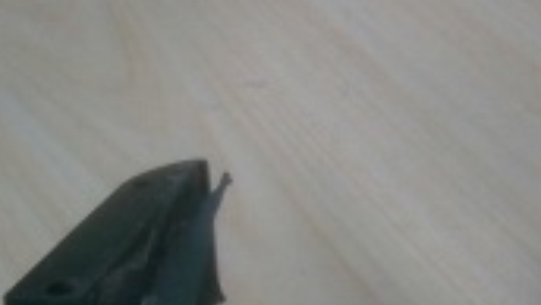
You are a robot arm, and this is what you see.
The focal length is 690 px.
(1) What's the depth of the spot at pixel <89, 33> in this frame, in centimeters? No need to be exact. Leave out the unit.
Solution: 18
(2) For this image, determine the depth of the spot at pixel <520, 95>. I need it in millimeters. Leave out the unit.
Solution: 144
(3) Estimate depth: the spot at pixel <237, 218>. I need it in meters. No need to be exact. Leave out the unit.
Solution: 0.14
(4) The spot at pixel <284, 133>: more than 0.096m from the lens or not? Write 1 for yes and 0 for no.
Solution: 1
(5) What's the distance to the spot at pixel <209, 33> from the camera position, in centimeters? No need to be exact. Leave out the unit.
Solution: 17
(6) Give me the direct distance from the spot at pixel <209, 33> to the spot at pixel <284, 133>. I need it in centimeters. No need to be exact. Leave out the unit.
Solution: 4
